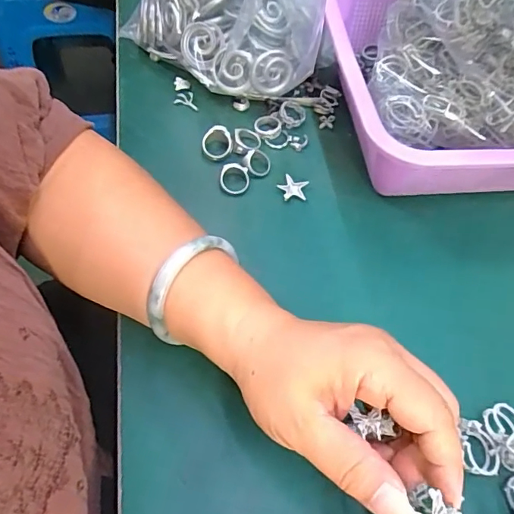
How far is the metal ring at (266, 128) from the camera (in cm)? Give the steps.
Edge pixels: (254, 127), (281, 127)
True size ≈ 2.4 cm
Size in pixels = 281 − 254 = 27 px
Focal length ≈ 460 px
Distance = focal length × true size / size in pixels = 460 × 2.4 / 27 = 40.9 cm
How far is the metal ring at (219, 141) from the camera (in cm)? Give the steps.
Edge pixels: (217, 124), (217, 161)
True size ≈ 3.0 cm
Size in pixels = 161 − 124 = 37 px
Distance = focal length × true size / size in pixels = 460 × 3.0 / 37 = 37.3 cm
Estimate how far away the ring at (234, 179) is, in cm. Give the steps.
Edge pixels: (234, 162), (234, 196)
True size ≈ 2.7 cm
Size in pixels = 196 − 162 = 34 px
Distance = focal length × true size / size in pixels = 460 × 2.7 / 34 = 36.5 cm
